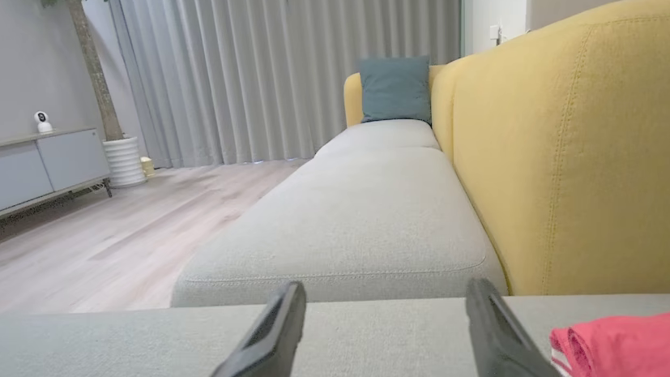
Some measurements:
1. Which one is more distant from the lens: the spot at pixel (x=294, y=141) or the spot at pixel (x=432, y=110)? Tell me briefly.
I think the spot at pixel (x=294, y=141).
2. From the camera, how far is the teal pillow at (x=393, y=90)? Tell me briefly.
The depth is 9.1 feet.
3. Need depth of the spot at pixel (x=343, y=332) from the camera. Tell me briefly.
Close to 1.2 feet.
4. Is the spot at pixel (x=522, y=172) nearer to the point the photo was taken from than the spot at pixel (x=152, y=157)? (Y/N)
Y
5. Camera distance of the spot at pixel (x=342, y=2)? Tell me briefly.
Looks like 11.8 feet.
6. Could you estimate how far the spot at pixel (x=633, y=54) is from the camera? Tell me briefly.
It's about 1.4 feet away.
